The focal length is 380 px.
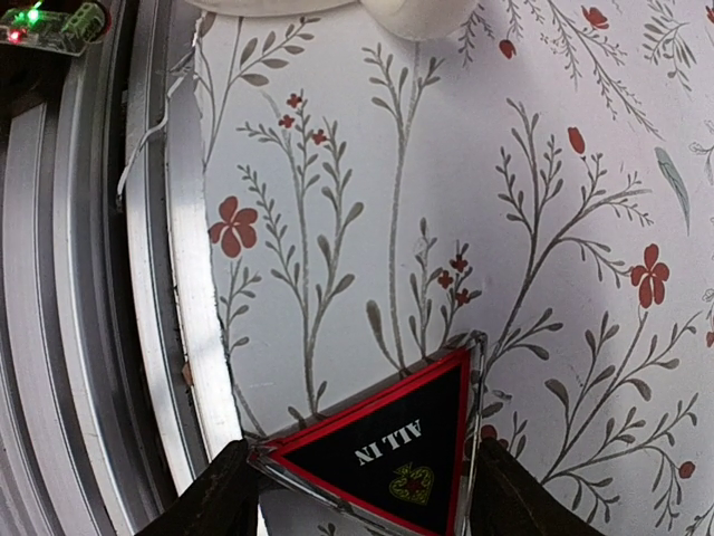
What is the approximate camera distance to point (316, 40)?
9.7 cm

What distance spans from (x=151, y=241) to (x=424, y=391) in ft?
0.28

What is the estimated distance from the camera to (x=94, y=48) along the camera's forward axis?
0.323ft

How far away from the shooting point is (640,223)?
9.6 cm

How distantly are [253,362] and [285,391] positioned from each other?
1.1 centimetres

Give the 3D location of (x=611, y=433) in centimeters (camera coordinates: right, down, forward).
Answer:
(8.0, 5.3, 9.4)

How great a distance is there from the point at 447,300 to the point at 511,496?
1.97 inches

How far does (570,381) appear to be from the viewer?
94 mm

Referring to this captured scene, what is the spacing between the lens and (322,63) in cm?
9.6

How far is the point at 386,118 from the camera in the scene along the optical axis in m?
0.10

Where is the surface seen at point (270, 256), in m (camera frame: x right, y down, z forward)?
(-0.022, -0.003, 0.094)

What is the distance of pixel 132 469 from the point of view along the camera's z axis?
0.10 meters

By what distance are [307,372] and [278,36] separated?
9.5 cm

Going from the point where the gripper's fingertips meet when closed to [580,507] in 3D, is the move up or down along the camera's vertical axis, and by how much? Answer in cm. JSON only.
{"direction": "down", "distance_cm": 2.6}

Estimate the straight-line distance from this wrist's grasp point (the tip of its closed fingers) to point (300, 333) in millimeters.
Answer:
39

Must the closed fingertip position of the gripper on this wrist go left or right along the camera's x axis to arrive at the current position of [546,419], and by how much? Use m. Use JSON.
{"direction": "right", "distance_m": 0.052}

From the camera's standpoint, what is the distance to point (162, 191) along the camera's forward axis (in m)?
0.10

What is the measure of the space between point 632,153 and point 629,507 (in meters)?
0.12

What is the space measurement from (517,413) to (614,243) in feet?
0.19

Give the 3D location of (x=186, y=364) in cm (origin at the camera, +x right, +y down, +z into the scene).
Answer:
(-4.7, 2.7, 9.5)

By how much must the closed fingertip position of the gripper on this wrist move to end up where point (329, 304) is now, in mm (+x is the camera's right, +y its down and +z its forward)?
(-9, -43, 0)

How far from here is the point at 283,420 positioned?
0.09 meters
